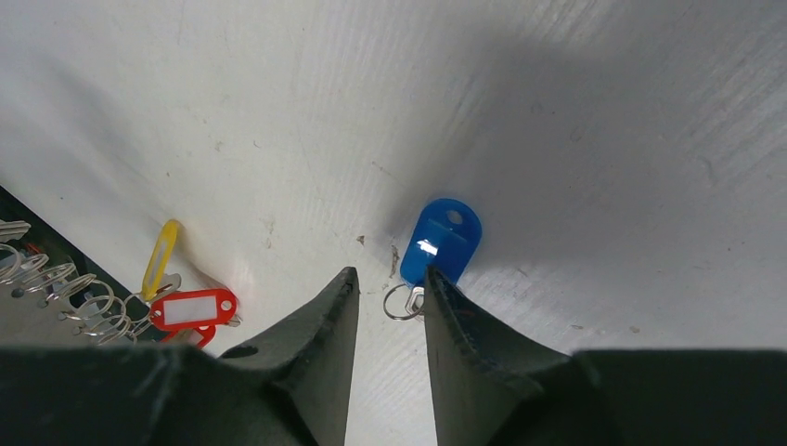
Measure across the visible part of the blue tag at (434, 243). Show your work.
Real size ≈ 2.1 cm
Opposite edges: (412, 235), (469, 258)
Apparent size = √((469 - 412)² + (258 - 235)²) = 61 px
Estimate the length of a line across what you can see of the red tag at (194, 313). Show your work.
Real size ≈ 2.2 cm
Opposite edges: (191, 292), (196, 327)
Apparent size = √((196 - 191)² + (327 - 292)²) = 35 px
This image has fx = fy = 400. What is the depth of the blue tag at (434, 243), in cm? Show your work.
Depth = focal length × real size / apparent size = 400 × 2.1 / 61 = 13.8 cm
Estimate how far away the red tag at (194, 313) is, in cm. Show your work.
Depth = focal length × real size / apparent size = 400 × 2.2 / 35 = 25.1 cm
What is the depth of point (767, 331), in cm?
10.5
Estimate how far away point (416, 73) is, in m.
0.114
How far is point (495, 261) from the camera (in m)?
0.136
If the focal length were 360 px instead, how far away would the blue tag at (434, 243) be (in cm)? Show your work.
Depth = focal length × real size / apparent size = 360 × 2.1 / 61 = 12.4 cm
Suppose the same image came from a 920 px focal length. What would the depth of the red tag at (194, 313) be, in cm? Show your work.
Depth = focal length × real size / apparent size = 920 × 2.2 / 35 = 57.8 cm
